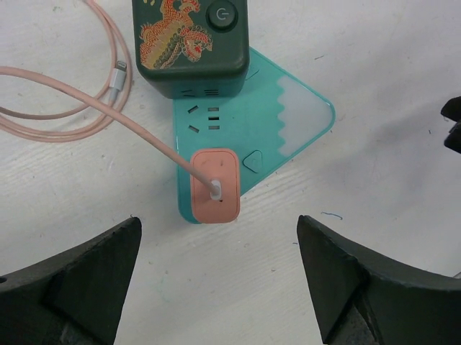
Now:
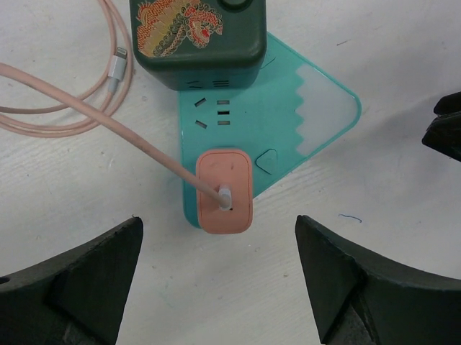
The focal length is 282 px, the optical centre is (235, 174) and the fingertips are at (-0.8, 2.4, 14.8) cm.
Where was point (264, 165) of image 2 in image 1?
[251, 165]
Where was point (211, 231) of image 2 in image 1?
[203, 221]
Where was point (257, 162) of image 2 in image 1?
[244, 162]
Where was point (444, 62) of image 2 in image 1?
[410, 75]
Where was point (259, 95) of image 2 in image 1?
[245, 102]
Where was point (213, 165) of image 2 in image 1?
[205, 162]
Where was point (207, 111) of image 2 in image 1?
[199, 117]
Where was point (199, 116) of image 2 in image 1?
[192, 122]
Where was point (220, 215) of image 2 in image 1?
[212, 207]
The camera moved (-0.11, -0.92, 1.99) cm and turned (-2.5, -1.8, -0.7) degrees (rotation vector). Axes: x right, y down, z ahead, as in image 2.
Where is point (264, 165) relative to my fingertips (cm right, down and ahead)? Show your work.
Match in image 1: (251, 165)
Lens distortion: small
Corrected for the turn = (251, 165) rotated by (2.5, 1.8, 0.7) degrees = (260, 153)
Shift in y = 153 - 165 = -12 px
Pixels from centre = 153 - 174 = -21 px
Depth = (focal length * move down - pixels from centre * move ahead) / shift = (282 * (-0.92) - (-21) * 1.99) / (-12) = (-259.44 - (-41.79)) / (-12) = -217.65 / (-12) = 18.1 cm
Right of the camera = (x - centre x) * depth / focal length = (264 - 235) * 18.1 / 282 = 1.9 cm
Down from the camera = (y - centre y) * depth / focal length = (165 - 174) * 18.1 / 282 = -0.6 cm
Offset = (right, down, depth) - fingertips = (1.9, -0.6, 18.1) - (-0.8, 2.4, 14.8) = (2.7, -3.0, 3.3) cm
Between the fingers? no
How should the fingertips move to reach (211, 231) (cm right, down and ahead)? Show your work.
Match in image 1: (203, 221)
Lens distortion: small
Corrected for the turn = (203, 221) rotated by (2.5, 1.8, 0.7) degrees = (212, 208)
Shift in y = 208 - 231 = -23 px
Pixels from centre = 208 - 174 = 34 px
Depth = (focal length * move down - pixels from centre * move ahead) / shift = (282 * (-0.92) - 34 * 1.99) / (-23) = (-259.44 - 67.66) / (-23) = -327.1 / (-23) = 14.2 cm
Right of the camera = (x - centre x) * depth / focal length = (211 - 235) * 14.2 / 282 = -1.2 cm
Down from the camera = (y - centre y) * depth / focal length = (231 - 174) * 14.2 / 282 = 2.9 cm
Offset = (right, down, depth) - fingertips = (-1.2, 2.9, 14.2) - (-0.8, 2.4, 14.8) = (-0.4, 0.5, -0.6) cm
Between the fingers? yes
